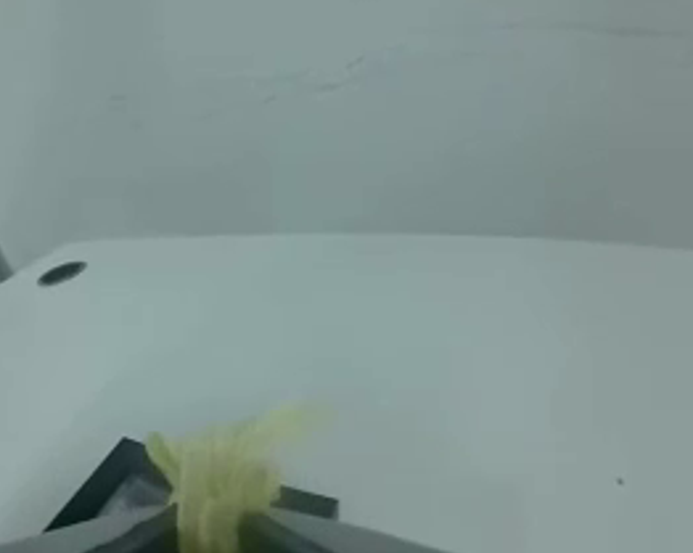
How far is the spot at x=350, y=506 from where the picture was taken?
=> I'd say 16.2 centimeters.
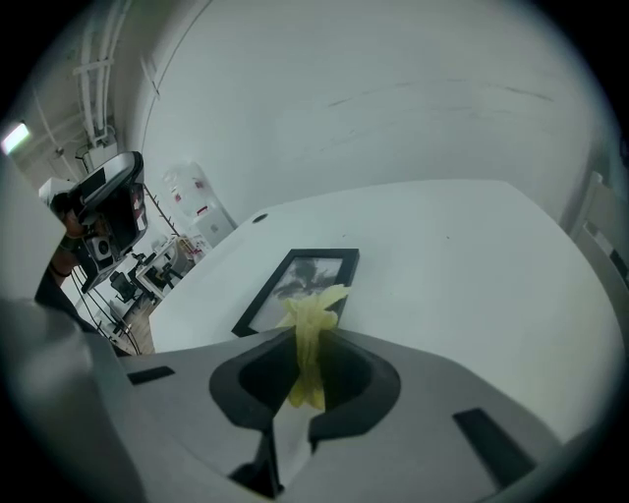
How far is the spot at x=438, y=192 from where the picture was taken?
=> I'd say 25.8 centimeters.
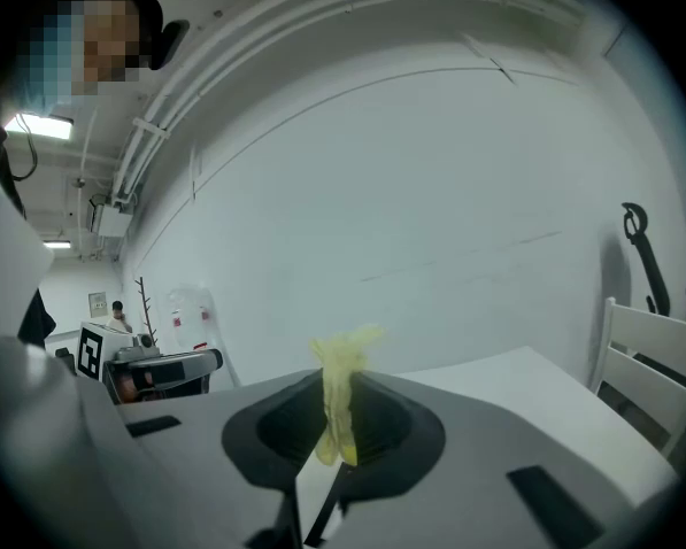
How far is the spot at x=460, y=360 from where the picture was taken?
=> I'd say 61.9 centimeters.
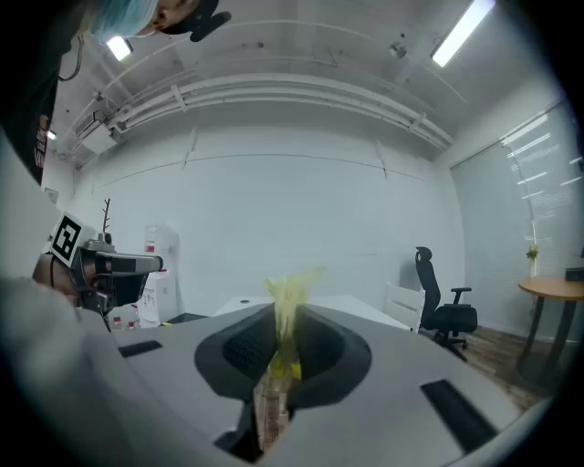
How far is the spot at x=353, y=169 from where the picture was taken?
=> I'd say 141.0 centimeters.
